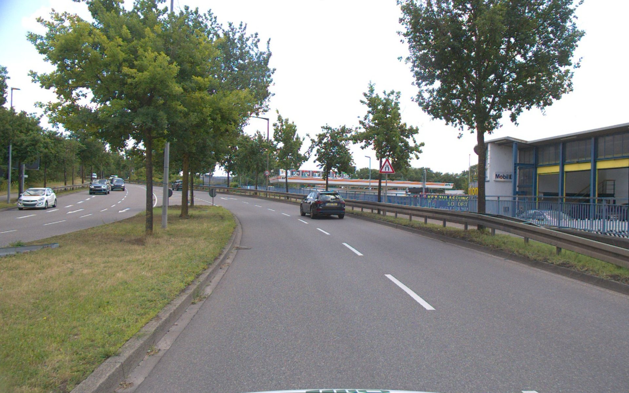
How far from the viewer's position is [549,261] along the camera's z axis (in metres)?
10.6

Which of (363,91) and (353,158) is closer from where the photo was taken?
(363,91)

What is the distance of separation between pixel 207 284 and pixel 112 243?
6764 millimetres

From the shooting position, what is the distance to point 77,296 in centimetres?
708

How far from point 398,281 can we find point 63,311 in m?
5.24

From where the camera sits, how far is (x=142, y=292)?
22.6 ft

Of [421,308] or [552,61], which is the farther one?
[552,61]

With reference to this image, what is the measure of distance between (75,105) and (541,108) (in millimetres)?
13762

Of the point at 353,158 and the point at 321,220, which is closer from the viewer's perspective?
the point at 321,220

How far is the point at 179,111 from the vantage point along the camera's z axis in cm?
1478

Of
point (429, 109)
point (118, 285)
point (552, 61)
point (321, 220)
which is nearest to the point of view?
point (118, 285)

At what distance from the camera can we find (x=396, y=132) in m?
27.1

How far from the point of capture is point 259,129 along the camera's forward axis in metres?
65.1

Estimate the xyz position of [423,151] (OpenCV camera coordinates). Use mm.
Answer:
(5703, -2209, 29036)

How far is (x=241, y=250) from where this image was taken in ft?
45.1

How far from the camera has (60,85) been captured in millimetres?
14064

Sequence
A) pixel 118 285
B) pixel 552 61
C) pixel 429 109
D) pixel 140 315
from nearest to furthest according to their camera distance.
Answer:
1. pixel 140 315
2. pixel 118 285
3. pixel 552 61
4. pixel 429 109

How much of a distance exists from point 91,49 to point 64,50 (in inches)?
24.7

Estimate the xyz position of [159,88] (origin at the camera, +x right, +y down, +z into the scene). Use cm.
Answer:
(-415, -258, 1367)

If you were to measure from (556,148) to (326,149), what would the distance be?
54.6 ft

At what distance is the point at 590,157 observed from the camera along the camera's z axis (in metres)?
33.4

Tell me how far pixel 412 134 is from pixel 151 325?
79.9 feet

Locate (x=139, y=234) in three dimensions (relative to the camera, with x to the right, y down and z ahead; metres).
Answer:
(-5.41, 1.19, 15.85)
